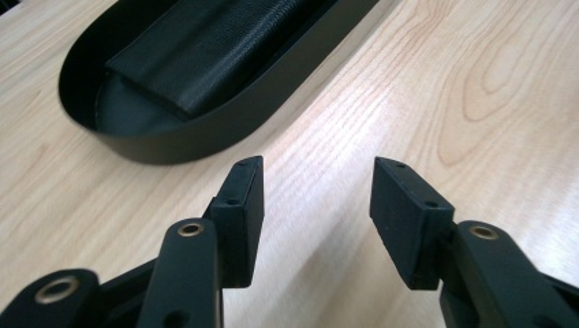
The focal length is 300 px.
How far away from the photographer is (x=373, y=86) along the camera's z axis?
0.173 meters

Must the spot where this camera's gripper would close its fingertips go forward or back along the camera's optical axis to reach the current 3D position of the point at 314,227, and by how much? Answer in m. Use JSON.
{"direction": "forward", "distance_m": 0.025}

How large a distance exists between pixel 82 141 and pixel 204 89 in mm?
100

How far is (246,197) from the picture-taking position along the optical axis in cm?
7.8

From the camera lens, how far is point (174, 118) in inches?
7.49

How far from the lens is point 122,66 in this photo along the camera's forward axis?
0.195 metres

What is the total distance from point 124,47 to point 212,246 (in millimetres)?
229

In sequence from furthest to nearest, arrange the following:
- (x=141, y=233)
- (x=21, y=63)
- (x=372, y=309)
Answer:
(x=21, y=63)
(x=141, y=233)
(x=372, y=309)

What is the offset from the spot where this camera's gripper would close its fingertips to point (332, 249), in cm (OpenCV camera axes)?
(0.9, 3.0, 1.9)

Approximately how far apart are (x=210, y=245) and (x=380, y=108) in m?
0.130

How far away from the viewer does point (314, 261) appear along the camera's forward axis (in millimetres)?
131

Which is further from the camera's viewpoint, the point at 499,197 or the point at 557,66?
the point at 557,66

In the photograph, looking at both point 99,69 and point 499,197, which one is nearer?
point 499,197

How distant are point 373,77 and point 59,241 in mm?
201

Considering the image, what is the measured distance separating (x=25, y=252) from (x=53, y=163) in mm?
58

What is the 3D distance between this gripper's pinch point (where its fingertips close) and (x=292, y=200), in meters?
0.037

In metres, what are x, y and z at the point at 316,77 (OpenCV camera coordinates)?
(0.016, -0.054, 0.185)

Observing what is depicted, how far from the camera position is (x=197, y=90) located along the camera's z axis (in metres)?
0.168

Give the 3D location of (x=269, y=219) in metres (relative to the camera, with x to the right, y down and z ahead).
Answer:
(-0.010, 0.027, 0.145)

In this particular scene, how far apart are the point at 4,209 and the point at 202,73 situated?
14.9 centimetres

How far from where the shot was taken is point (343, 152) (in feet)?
0.509

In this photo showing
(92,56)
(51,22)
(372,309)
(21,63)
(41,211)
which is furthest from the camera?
(51,22)

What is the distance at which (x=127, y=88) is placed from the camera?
215 millimetres

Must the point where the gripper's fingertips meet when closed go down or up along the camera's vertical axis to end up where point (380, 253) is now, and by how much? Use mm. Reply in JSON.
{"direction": "down", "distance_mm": 31}

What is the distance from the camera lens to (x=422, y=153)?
14.6 centimetres

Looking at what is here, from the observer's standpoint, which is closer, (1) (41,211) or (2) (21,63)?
(1) (41,211)

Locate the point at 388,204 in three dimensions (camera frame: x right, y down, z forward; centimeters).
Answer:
(3.0, 1.2, 8.9)
